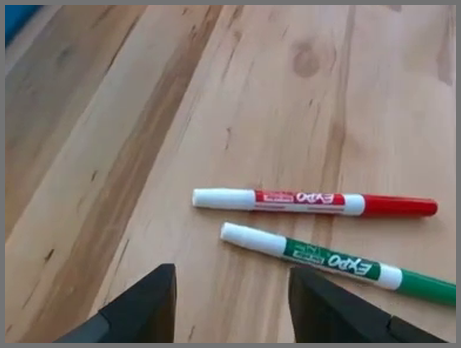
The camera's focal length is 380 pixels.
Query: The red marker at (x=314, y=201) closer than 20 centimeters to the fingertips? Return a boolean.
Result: True
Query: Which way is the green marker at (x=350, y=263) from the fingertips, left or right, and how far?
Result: Right: 5.9 centimeters
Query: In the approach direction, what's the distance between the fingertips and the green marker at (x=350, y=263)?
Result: Approximately 6.7 centimeters
